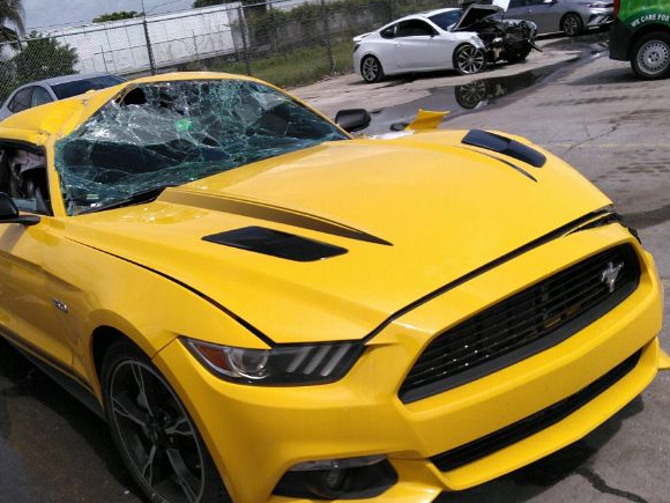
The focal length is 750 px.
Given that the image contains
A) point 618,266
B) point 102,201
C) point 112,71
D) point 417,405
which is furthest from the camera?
point 112,71

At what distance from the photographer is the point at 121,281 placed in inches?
106

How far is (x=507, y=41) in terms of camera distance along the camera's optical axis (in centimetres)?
1734

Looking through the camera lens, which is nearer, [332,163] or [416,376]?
[416,376]

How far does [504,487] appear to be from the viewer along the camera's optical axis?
9.01ft

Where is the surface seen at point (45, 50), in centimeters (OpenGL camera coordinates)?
(-858, 596, -2212)

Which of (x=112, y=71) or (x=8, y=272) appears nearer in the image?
(x=8, y=272)

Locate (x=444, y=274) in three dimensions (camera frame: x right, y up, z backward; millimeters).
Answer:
(339, -74, -2394)

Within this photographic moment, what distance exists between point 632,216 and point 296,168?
3.21 meters

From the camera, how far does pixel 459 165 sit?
3.22 m

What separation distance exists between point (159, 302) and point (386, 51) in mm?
16946

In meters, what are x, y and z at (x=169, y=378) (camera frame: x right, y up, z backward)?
(-0.55, -0.42, -2.44)

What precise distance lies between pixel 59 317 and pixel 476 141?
6.81 feet

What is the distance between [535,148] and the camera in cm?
361

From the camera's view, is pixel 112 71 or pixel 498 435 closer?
pixel 498 435

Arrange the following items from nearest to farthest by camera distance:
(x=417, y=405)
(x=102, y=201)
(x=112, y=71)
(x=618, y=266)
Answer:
(x=417, y=405) < (x=618, y=266) < (x=102, y=201) < (x=112, y=71)

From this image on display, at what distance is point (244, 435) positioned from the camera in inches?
89.1

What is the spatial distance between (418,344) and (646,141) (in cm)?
670

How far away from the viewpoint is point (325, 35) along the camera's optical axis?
75.7 feet

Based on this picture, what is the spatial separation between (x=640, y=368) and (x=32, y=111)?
339 centimetres

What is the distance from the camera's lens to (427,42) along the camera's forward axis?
58.4 feet

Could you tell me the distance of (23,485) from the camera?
3.20 m

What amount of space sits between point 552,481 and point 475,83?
13.8m
